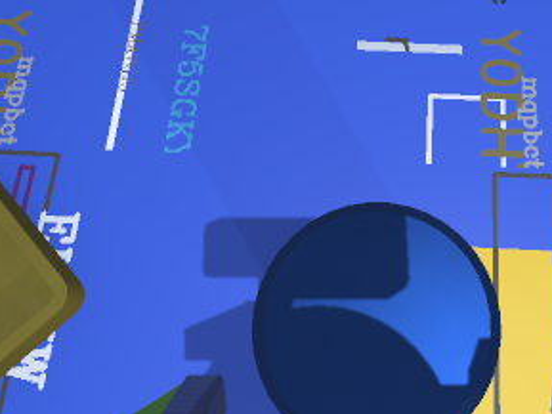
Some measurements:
- Depth order question: does point x=333, y=44 come after the can at x=377, y=329 going away from the camera? (yes/no)
- Yes.
- How far is point x=461, y=77 from where the picture was taken?
- About 10.5 in.
- From the camera's viewpoint, is point x=155, y=128 closer in than point x=274, y=269? (yes/no)
- No.
- Order point x=140, y=239 and point x=535, y=191 by distance to the camera: which is closest?
- Point x=535, y=191.
